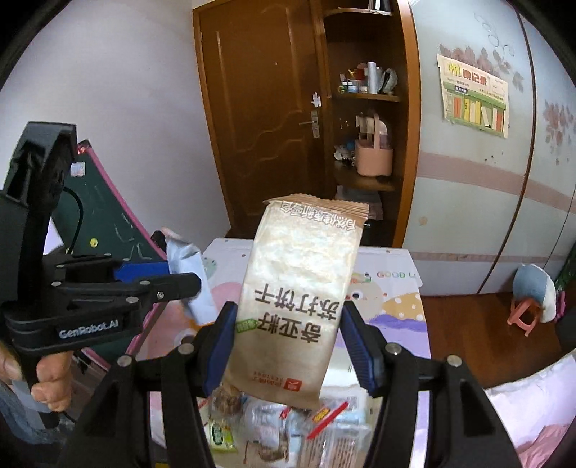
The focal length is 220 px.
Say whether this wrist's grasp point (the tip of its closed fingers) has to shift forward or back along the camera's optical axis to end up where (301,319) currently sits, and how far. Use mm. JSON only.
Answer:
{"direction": "back", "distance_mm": 20}

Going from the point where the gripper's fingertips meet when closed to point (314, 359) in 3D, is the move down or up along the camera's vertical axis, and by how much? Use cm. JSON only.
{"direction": "down", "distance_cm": 2.3}

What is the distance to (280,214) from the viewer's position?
127mm

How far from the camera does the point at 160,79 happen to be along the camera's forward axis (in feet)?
2.731

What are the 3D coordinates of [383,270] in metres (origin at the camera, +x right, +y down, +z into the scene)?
(0.262, 0.061, 0.567)

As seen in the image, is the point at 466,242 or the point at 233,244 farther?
the point at 466,242

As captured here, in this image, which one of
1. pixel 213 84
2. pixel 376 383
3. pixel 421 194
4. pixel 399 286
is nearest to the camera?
pixel 376 383

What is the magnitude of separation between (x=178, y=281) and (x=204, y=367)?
0.319ft

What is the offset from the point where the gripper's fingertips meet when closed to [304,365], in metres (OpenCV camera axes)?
(0.007, 0.027, -0.023)

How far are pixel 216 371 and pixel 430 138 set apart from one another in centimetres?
99.4

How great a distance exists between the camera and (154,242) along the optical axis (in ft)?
2.507

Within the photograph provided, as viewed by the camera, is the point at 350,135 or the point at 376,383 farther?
the point at 350,135

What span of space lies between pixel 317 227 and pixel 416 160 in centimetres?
87.7

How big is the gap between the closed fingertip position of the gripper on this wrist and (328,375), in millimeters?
319

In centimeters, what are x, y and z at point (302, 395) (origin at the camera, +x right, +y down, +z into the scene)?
(0.8, 8.5, 10.6)

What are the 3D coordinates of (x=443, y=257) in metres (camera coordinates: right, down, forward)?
(0.866, 0.054, 1.016)

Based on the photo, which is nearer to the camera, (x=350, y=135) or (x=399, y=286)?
(x=399, y=286)

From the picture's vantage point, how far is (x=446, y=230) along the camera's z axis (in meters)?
0.917

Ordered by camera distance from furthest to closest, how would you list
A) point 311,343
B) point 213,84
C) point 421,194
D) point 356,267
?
point 213,84 > point 421,194 > point 356,267 > point 311,343

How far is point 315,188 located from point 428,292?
1.101 meters

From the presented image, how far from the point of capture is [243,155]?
1.553m

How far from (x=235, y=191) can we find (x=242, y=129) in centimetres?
53.3

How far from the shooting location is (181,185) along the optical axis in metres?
1.258

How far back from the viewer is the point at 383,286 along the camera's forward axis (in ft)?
1.721

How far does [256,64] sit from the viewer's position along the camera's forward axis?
1.094 meters

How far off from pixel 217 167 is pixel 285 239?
1.734m

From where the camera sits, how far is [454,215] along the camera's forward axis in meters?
0.855
